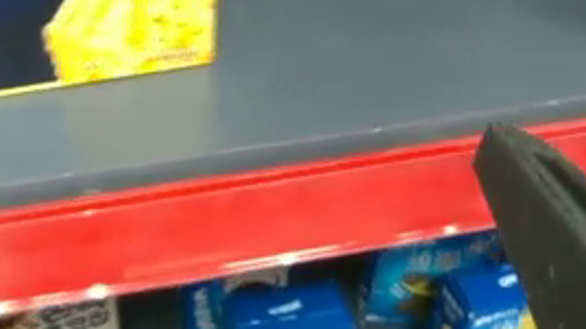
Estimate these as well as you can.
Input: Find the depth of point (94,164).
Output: 27.4 cm
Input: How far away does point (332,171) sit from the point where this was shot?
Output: 30.0 cm
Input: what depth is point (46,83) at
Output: 30.2 cm
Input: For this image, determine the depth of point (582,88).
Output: 34.9 cm
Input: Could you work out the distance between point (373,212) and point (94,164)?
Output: 11.8 cm
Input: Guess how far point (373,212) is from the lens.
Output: 31.3 cm
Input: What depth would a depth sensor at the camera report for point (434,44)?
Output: 36.6 cm
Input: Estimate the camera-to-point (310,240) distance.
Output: 30.6 cm
